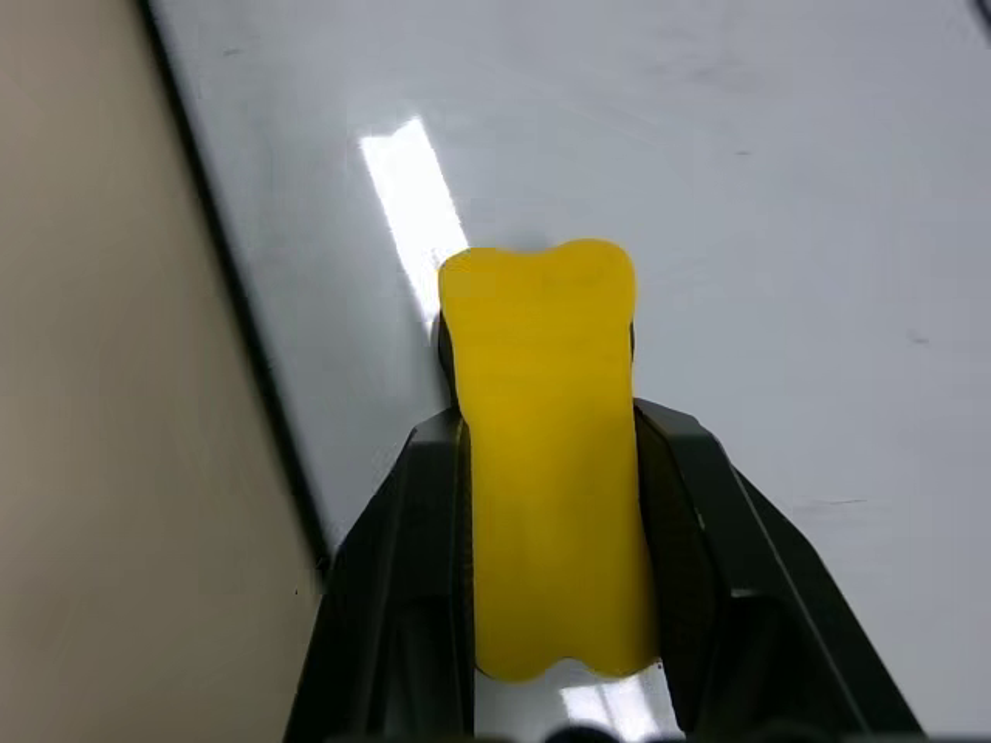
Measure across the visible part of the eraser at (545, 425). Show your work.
Actual span ≈ 5.9 cm
Edge pixels: (535, 252), (560, 660)
Span in the image = √((560 - 535)² + (660 - 252)²) = 409 px
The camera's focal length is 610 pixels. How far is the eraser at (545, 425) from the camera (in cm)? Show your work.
Depth = focal length × actual span / span in the image = 610 × 5.9 / 409 = 8.8 cm
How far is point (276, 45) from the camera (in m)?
0.109
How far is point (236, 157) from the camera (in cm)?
10.6
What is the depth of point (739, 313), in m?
0.125
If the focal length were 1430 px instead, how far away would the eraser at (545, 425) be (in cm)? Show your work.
Depth = focal length × actual span / span in the image = 1430 × 5.9 / 409 = 20.6 cm
